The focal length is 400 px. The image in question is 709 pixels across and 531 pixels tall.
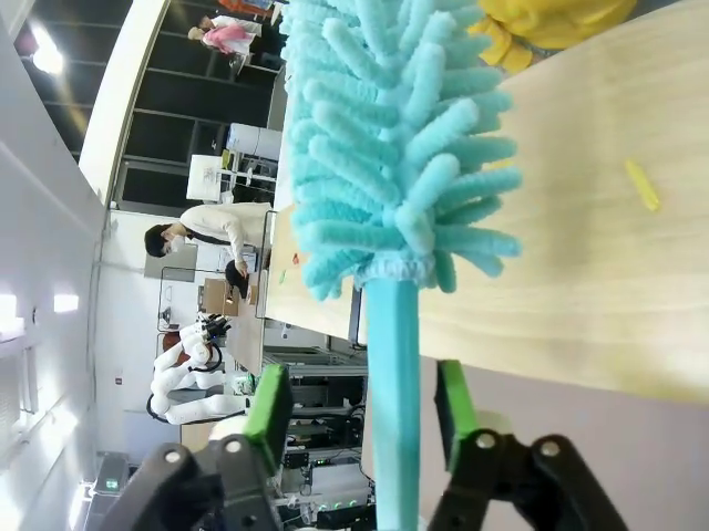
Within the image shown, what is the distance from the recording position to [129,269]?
207.76 inches

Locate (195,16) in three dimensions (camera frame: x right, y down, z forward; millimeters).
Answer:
(-2442, -3954, 4888)

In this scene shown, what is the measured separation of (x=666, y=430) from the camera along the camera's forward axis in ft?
1.205

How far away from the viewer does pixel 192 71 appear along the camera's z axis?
503.8 cm

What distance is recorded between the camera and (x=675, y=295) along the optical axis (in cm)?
13.9

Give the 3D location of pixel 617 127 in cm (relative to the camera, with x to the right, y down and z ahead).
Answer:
(13.7, -7.6, 16.7)

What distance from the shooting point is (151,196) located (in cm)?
529.1

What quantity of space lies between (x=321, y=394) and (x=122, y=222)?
4.430 metres

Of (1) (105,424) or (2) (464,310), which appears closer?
(2) (464,310)

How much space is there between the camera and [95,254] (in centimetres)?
486.7

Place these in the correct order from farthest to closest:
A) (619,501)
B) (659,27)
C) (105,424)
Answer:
(105,424)
(619,501)
(659,27)

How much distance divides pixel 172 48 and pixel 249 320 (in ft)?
16.003

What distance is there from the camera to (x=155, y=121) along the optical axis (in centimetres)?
502.9

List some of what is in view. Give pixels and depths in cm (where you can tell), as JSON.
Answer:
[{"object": "handle", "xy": [394, 392]}, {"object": "top board", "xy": [575, 221], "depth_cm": 19.2}]

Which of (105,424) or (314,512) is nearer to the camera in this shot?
(314,512)

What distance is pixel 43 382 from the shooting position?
2865mm

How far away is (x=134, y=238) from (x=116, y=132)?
5.252ft

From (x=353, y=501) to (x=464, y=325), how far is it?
8.640ft
